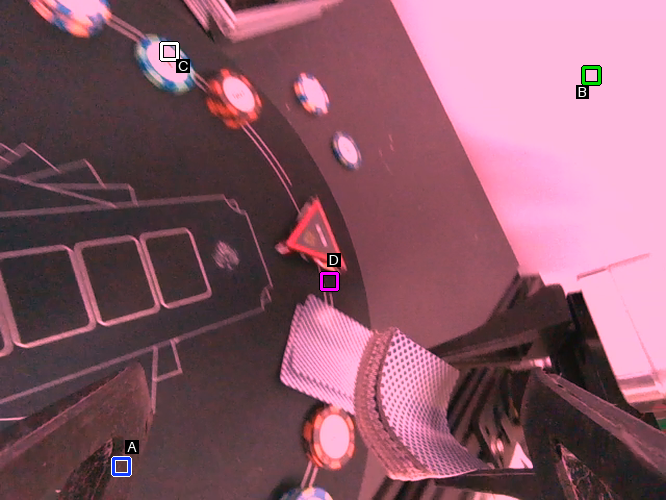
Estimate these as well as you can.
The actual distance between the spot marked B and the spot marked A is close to 72 cm.
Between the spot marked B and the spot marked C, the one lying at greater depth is the spot marked B.
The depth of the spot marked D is 35 cm.
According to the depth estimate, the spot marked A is 8 cm from the camera.
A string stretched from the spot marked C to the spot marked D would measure 21 cm.
